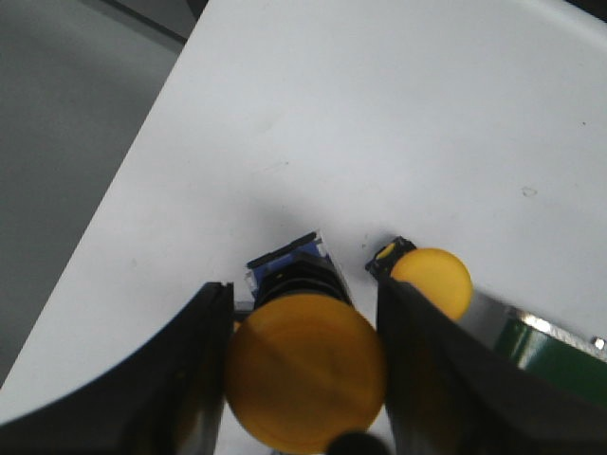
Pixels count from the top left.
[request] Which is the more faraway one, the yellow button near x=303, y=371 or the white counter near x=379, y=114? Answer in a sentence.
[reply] The white counter is the farther one.
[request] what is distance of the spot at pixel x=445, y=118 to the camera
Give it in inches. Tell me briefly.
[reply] Close to 11.6 inches.
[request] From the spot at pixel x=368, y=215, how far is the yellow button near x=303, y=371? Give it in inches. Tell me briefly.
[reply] Straight line: 7.6 inches.
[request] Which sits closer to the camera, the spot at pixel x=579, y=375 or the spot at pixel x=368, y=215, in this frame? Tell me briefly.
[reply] The spot at pixel x=579, y=375.
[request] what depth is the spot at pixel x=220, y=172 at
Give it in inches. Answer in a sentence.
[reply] The camera is 11.4 inches from the spot at pixel x=220, y=172.
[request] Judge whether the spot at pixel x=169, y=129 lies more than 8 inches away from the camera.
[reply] yes
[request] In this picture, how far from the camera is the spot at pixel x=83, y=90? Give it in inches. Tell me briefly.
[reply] 42.9 inches from the camera.
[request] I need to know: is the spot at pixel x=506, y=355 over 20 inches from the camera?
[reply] no
